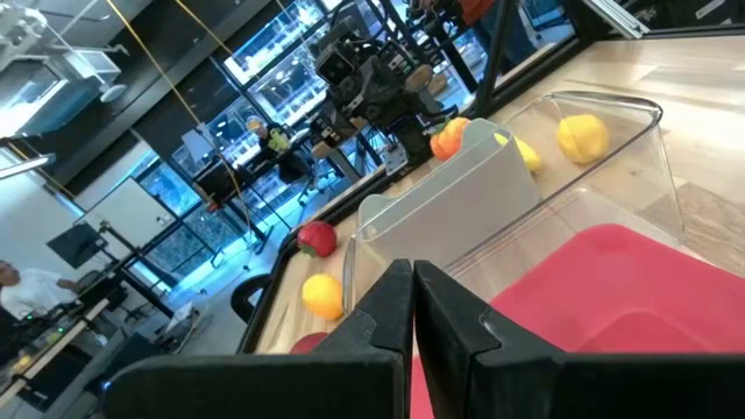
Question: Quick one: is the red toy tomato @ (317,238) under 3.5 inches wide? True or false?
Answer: True.

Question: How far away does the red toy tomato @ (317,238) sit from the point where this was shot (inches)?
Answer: Approximately 26.0 inches.

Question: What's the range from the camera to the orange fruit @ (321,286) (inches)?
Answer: The orange fruit @ (321,286) sits about 18.5 inches away.

